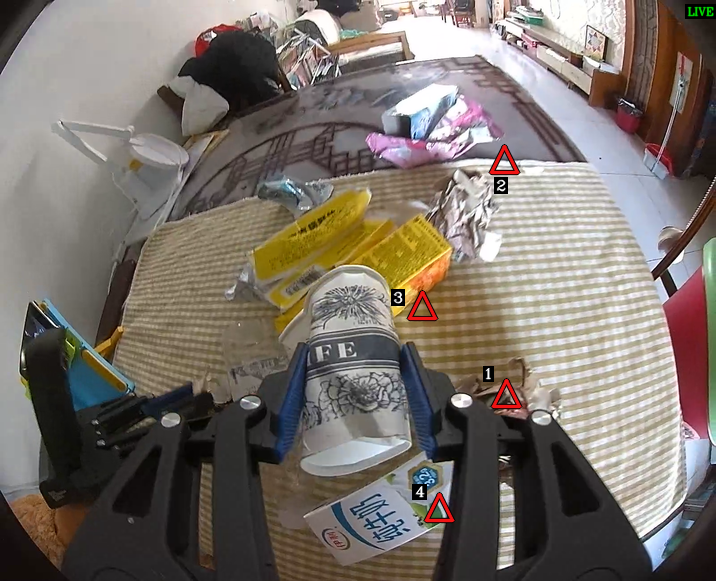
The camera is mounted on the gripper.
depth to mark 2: 11 in
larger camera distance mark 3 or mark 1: mark 3
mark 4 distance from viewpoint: 5 in
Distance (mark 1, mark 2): 11 in
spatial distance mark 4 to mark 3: 6 in
